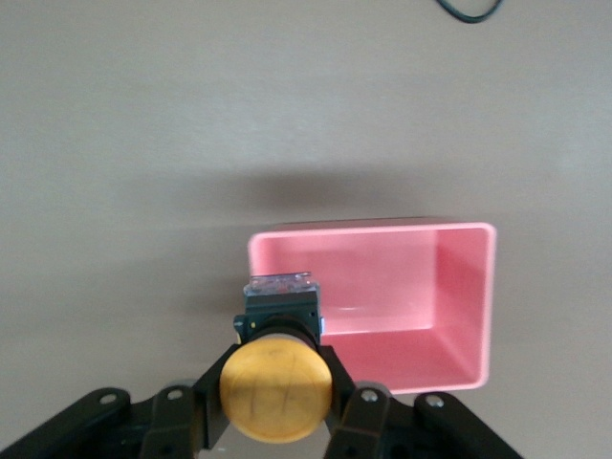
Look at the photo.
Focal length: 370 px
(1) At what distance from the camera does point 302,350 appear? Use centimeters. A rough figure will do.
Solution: 12 centimeters.
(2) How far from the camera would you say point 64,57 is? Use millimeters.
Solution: 258 millimeters.
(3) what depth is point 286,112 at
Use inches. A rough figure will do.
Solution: 11 inches.
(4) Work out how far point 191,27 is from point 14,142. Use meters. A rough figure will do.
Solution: 0.15 meters.
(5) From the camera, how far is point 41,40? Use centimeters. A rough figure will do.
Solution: 26 centimeters.
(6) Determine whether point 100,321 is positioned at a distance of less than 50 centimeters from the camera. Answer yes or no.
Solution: Yes.
